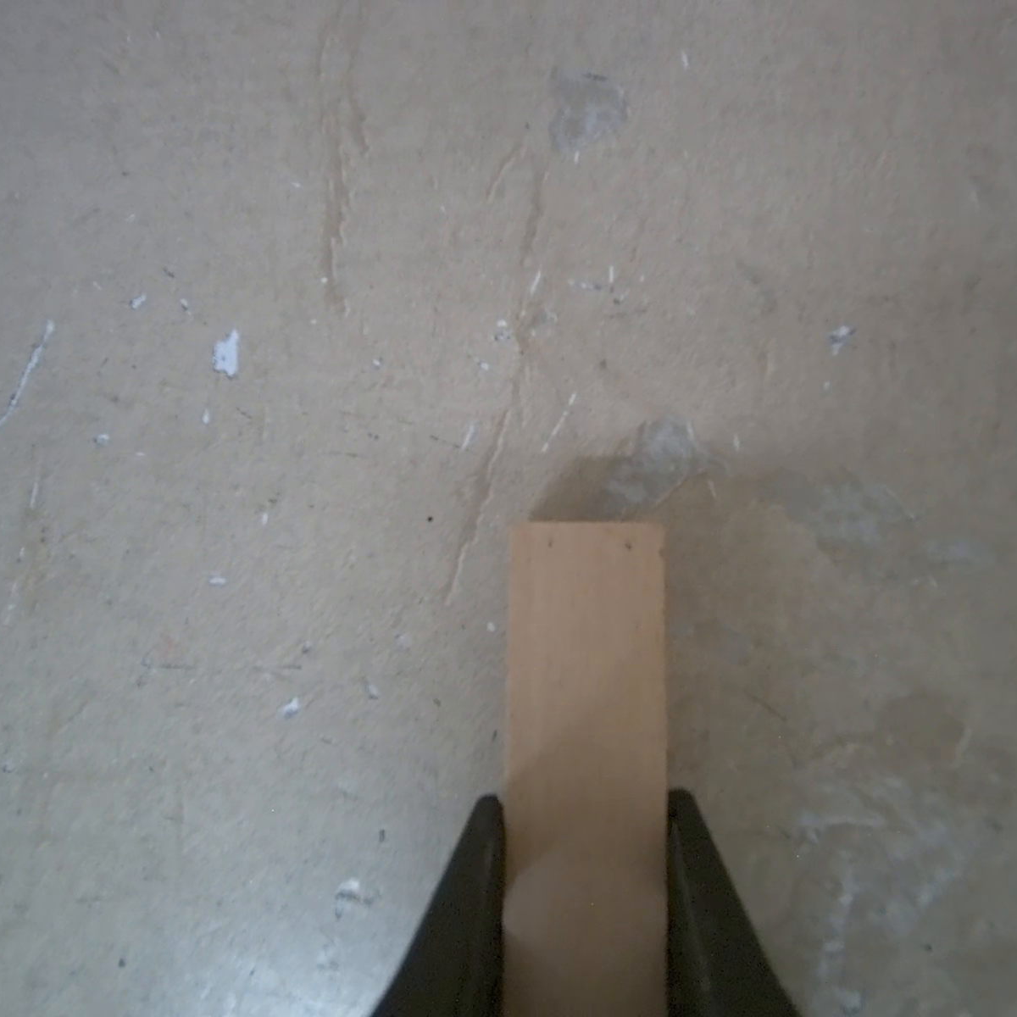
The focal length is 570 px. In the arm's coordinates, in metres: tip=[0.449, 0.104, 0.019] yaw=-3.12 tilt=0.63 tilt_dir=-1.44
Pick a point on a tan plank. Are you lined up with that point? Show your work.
Tan plank: pixel (583, 913)
Where the gripper would land, going straight down: (566, 832)
Gap right in the image ~ 0.004 m
Gap up in the image ~ -0.006 m
Image right, in the arm's axes = (cos(yaw), sin(yaw)) = (cos(-3.12), sin(-3.12)) = (-1.000, -0.022)
Image up, in the arm's axes = (-sin(yaw), cos(yaw)) = (0.022, -1.000)
Move = gap right * image right + gap up * image up = 0.004 * (-1.000, -0.022) + (-0.006) * (0.022, -1.000) = (-0.004, 0.006) m
Target = tip + move = (0.449, 0.104) + (-0.004, 0.006) = (0.445, 0.110) m
Length of the move = sqrt((-0.004)**2 + 0.006**2) = 0.007 m
Lined up (within 0.02 m)? 0.007 < 0.02, so yes
